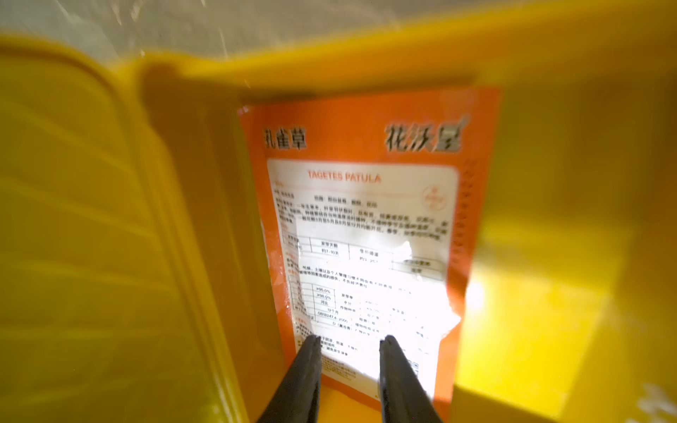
Input: How far from the camera would you say the spot at 499,171 is?
Output: 9 cm
Input: How far does the camera sit from the spot at 512,158?
Output: 9 cm
Input: hey which is further back, the spot at 215,27 or the spot at 88,48
Output: the spot at 88,48
Input: If I'm looking through this camera, how far away is the spot at 518,204?
Output: 9 cm
Input: Give me the range from the camera to the spot at 575,203.
Output: 8 cm
